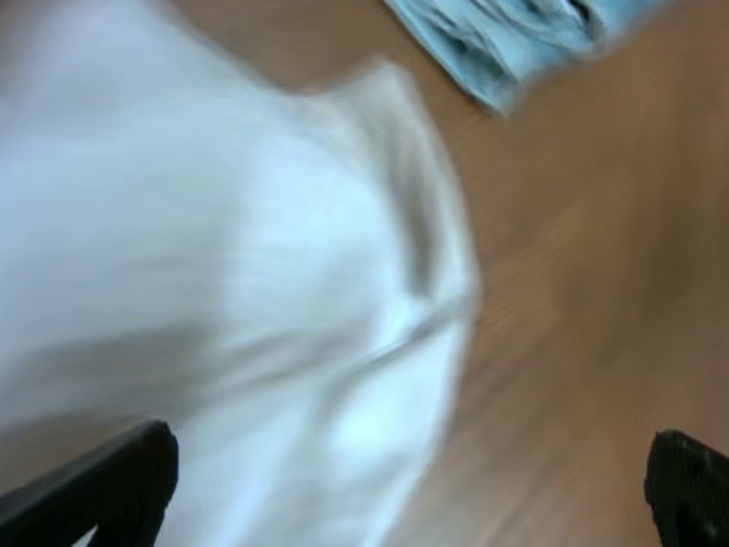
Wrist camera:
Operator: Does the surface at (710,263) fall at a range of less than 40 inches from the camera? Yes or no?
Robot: Yes
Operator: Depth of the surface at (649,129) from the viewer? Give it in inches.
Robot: 16.9
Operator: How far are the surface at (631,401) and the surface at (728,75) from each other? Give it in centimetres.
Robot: 35.4
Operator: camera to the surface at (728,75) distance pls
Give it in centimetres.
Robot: 47.1
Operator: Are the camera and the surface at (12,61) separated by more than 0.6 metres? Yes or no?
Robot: No
